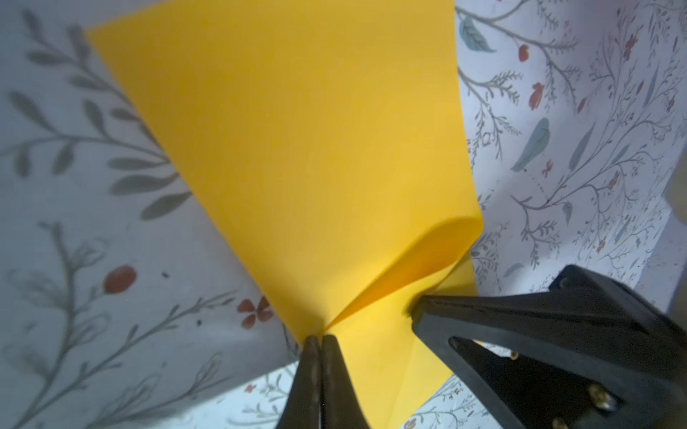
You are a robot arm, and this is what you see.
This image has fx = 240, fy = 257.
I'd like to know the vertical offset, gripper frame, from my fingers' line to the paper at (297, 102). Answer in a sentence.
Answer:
According to the wrist camera, the paper at (297, 102) sits relative to the claw's center line at 0.083 m up.
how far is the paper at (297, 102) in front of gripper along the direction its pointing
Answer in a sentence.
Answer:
In the gripper's forward direction, the gap from the tips to the paper at (297, 102) measures 0.011 m.
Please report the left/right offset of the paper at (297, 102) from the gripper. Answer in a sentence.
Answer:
The left/right displacement of the paper at (297, 102) relative to the tool tip is 0.006 m left.
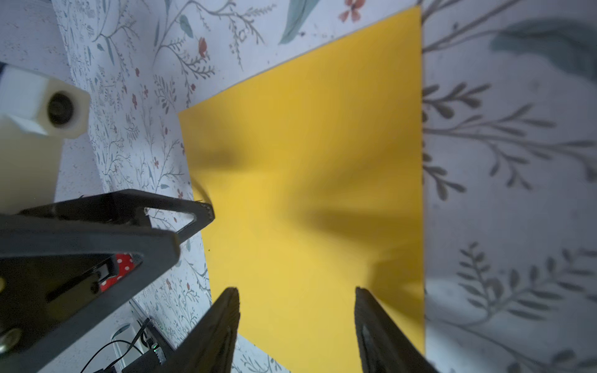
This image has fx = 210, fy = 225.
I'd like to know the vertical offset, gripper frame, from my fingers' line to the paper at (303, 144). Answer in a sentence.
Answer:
According to the wrist camera, the paper at (303, 144) sits relative to the claw's center line at 0.054 m up.
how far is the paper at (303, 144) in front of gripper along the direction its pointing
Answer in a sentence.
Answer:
In the gripper's forward direction, the gap from the tips to the paper at (303, 144) measures 0.045 m.
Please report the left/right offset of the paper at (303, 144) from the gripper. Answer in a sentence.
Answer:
The left/right displacement of the paper at (303, 144) relative to the tool tip is 0.005 m right.
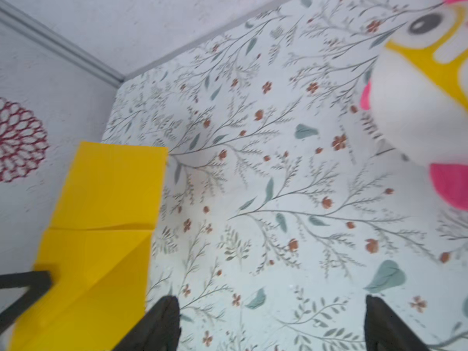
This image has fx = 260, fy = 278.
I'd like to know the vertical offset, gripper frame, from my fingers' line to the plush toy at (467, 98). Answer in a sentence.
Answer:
According to the wrist camera, the plush toy at (467, 98) sits relative to the claw's center line at 0.052 m up.
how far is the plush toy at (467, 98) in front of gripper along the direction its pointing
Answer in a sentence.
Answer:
In the gripper's forward direction, the gap from the tips to the plush toy at (467, 98) measures 0.083 m.
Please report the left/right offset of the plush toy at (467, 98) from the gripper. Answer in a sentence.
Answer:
The left/right displacement of the plush toy at (467, 98) relative to the tool tip is 0.111 m right.
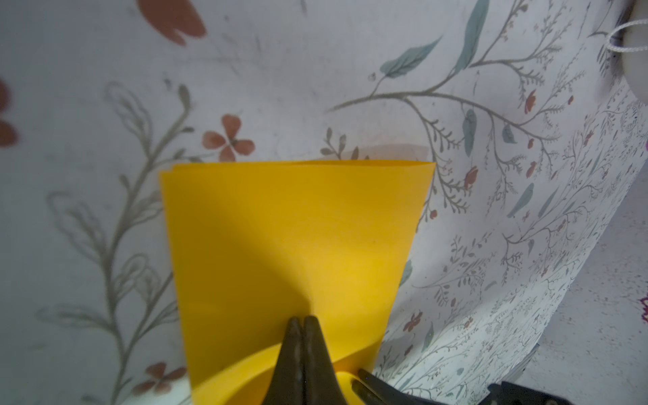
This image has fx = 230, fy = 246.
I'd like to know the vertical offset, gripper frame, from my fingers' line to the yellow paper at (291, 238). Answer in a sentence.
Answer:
According to the wrist camera, the yellow paper at (291, 238) sits relative to the claw's center line at 0.042 m up.
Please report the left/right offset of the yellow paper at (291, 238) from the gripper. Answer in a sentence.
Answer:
The left/right displacement of the yellow paper at (291, 238) relative to the tool tip is 0.004 m left.
